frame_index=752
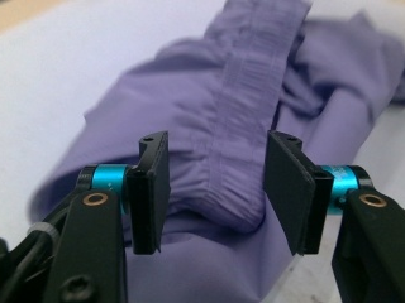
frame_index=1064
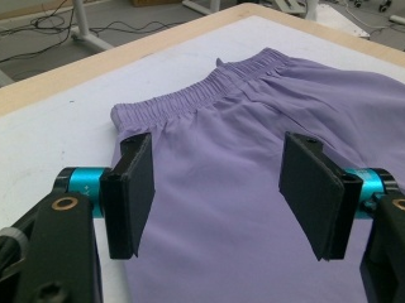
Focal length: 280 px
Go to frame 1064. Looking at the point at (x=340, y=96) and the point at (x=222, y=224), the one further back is the point at (x=340, y=96).
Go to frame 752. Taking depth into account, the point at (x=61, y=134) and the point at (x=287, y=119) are 17 cm apart.
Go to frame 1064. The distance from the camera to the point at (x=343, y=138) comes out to 26 cm.
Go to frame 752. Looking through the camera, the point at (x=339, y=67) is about 21 cm away.
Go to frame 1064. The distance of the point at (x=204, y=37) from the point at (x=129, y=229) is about 42 cm.
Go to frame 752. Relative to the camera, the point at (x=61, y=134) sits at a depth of 20 cm.
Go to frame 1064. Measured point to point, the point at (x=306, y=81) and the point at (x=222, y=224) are 21 cm apart.
